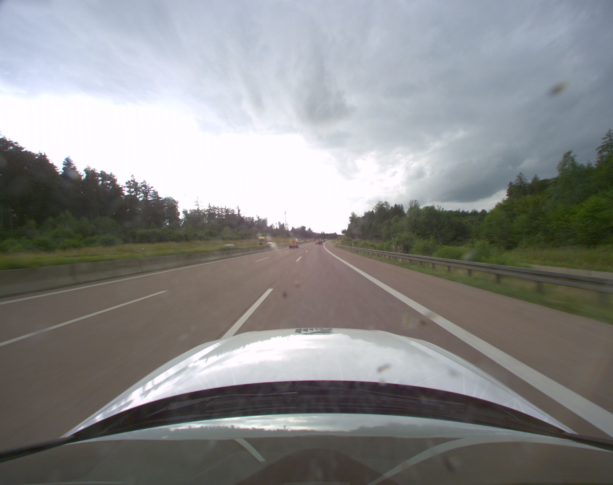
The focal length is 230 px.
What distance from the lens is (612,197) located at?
28705 mm

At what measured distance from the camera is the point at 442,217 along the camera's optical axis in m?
62.7

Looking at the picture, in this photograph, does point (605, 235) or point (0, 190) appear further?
point (0, 190)

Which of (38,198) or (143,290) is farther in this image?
(38,198)

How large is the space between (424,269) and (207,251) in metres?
18.4

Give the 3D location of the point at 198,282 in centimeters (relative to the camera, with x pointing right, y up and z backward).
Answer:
(-440, -161, -898)

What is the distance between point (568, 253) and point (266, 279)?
36409mm

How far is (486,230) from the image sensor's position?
45.4 meters

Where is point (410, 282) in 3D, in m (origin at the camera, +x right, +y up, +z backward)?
(3.65, -1.50, -8.39)

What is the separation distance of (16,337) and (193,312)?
2621mm

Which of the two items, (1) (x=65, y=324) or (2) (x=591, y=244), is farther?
(2) (x=591, y=244)

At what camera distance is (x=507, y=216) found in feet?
148

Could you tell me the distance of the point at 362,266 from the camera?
47.7 ft

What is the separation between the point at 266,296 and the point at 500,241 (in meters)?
46.3

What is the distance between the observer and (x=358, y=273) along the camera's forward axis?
11.0 metres

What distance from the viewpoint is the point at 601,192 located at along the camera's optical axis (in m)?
29.9

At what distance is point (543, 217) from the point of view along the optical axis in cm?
3242

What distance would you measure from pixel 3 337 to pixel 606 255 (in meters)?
39.6

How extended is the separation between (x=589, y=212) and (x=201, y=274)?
4268 centimetres

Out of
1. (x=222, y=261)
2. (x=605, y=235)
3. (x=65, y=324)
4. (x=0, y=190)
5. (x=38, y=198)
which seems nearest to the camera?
(x=65, y=324)

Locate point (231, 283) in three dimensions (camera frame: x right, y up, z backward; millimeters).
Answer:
(-3072, -1612, -8926)

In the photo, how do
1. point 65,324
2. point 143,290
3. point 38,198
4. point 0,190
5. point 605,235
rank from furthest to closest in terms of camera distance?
point 38,198 → point 0,190 → point 605,235 → point 143,290 → point 65,324

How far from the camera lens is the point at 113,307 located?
5606 mm
